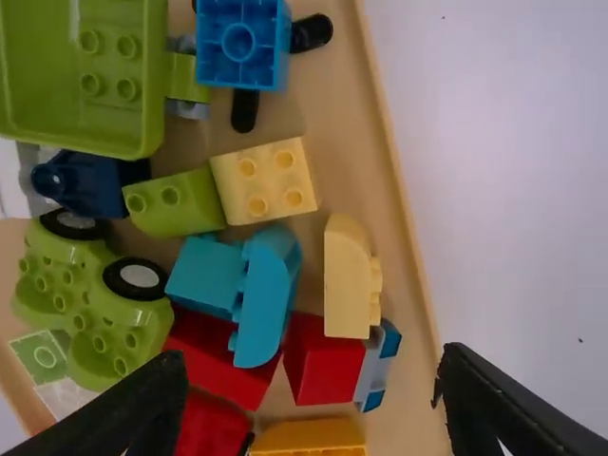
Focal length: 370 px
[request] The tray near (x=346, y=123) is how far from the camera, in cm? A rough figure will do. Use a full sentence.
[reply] The tray near (x=346, y=123) appears at a camera distance of 16 cm.
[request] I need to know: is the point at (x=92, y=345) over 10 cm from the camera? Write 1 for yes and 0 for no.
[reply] 1
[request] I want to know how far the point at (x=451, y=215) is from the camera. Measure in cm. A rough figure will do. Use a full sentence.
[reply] The point at (x=451, y=215) appears at a camera distance of 17 cm.
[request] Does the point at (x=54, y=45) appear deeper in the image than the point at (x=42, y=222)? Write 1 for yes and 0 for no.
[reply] 0
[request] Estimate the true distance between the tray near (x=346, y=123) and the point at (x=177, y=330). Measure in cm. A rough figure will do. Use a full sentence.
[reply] The segment joining the tray near (x=346, y=123) and the point at (x=177, y=330) has a length of 13 cm.
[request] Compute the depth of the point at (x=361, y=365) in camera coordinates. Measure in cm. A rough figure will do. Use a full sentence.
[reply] In this image, the depth of the point at (x=361, y=365) is roughly 18 cm.
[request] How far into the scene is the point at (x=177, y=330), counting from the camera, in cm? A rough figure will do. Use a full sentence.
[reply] Judging by eye, the point at (x=177, y=330) is 18 cm from the camera.
